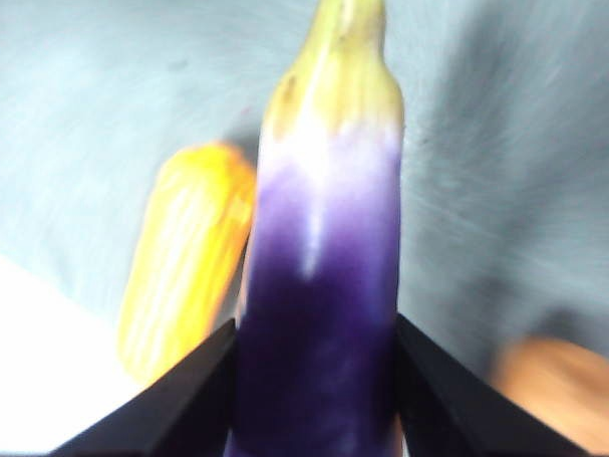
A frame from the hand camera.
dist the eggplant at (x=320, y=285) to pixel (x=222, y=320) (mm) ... 163
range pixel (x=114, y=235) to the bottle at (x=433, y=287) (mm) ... no bottle visible
